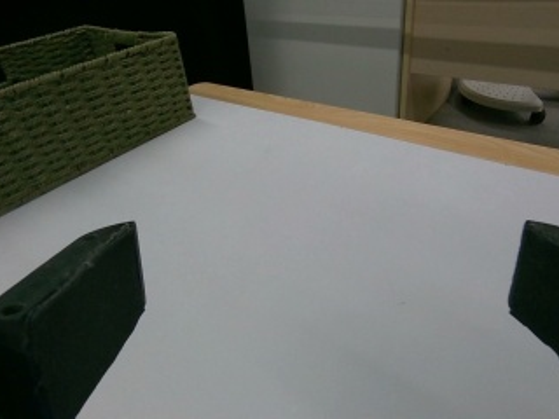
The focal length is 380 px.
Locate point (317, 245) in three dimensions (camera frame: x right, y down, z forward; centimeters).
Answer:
(3.2, 3.1, 32.4)

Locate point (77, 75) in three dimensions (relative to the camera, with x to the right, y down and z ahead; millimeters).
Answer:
(-231, -153, 440)

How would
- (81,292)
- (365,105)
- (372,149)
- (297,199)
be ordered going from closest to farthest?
(81,292)
(297,199)
(372,149)
(365,105)

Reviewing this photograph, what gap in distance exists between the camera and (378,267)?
0.295m

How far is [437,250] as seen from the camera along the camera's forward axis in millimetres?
301

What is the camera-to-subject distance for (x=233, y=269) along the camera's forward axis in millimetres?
315

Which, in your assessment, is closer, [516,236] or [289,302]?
[289,302]

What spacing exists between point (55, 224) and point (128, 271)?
1.223ft

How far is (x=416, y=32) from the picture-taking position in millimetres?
1379

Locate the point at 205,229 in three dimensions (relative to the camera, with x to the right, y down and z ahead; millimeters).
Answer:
(-70, 19, 362)

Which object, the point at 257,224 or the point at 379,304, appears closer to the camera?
the point at 379,304

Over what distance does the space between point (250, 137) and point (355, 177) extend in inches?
6.82

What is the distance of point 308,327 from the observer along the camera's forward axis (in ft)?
0.854

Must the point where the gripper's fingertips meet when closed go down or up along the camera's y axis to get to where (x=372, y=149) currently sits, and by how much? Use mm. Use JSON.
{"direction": "up", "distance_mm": 77}

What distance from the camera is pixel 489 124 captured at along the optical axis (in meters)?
1.688

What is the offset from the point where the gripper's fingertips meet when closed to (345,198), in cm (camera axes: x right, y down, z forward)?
(5.3, -1.8, 26.2)

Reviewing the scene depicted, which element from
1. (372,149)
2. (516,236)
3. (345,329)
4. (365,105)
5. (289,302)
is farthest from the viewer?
(365,105)

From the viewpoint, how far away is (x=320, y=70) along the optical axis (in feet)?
5.437

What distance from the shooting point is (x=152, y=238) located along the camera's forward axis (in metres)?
0.360

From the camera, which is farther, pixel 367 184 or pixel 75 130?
pixel 75 130

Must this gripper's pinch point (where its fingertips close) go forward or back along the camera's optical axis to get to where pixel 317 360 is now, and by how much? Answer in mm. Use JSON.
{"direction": "forward", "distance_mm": 128}

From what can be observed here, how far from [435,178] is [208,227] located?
0.230m

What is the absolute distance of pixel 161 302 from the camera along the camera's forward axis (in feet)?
0.970

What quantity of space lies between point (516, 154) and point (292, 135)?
10.52 inches

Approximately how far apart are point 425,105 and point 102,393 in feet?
5.811

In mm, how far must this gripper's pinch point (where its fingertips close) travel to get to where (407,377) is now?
159

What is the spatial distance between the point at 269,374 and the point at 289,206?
173 millimetres
